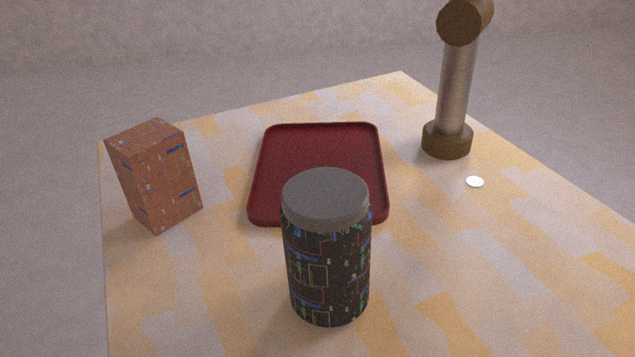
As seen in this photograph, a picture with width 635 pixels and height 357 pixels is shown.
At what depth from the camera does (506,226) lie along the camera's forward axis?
1.749 ft

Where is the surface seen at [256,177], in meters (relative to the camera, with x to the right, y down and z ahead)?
(-0.086, -0.002, 0.626)

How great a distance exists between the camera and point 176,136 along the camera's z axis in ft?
1.676

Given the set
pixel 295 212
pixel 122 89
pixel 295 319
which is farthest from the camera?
pixel 122 89

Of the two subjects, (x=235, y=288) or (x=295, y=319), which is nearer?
(x=295, y=319)

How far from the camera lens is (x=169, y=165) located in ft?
1.703

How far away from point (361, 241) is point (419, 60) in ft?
8.722

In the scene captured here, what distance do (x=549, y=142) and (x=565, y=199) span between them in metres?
1.624

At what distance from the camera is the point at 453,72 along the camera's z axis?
58.2cm

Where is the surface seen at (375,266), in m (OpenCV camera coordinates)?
(0.065, 0.099, 0.491)

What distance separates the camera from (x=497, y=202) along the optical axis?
56.9 cm

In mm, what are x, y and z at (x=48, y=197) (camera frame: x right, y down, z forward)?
(-1128, 79, 1844)

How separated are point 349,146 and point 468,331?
0.343m

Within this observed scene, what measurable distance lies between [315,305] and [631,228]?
1.295 ft

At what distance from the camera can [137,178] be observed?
0.494 metres

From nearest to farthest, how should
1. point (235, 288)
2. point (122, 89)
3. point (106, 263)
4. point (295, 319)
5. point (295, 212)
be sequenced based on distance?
point (295, 212) → point (295, 319) → point (235, 288) → point (106, 263) → point (122, 89)

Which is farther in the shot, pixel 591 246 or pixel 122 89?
pixel 122 89

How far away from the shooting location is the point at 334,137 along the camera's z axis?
0.708 meters

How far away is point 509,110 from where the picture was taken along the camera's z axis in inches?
88.69

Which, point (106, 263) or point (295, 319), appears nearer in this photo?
point (295, 319)

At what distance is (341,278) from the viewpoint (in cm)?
38.4

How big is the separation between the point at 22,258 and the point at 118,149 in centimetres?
139.5

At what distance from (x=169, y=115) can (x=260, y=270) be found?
2077 millimetres
